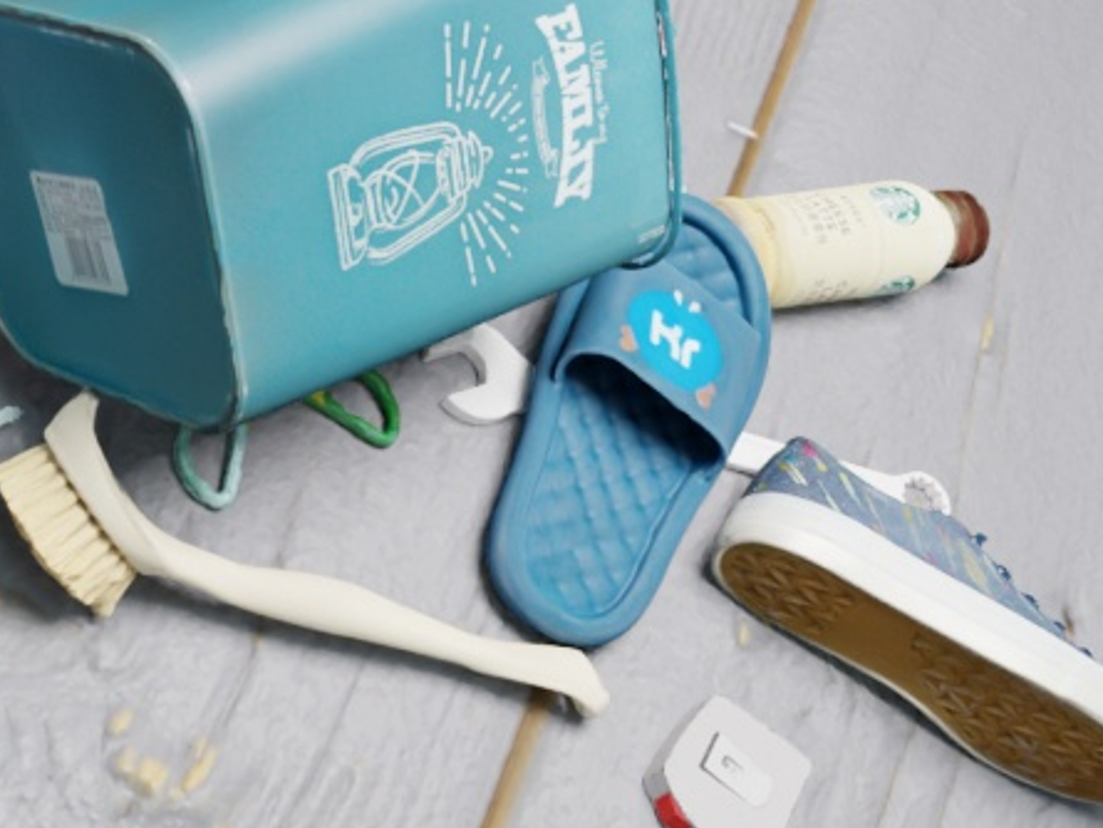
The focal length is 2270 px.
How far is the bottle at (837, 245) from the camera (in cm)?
110.7
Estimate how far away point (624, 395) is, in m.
0.954
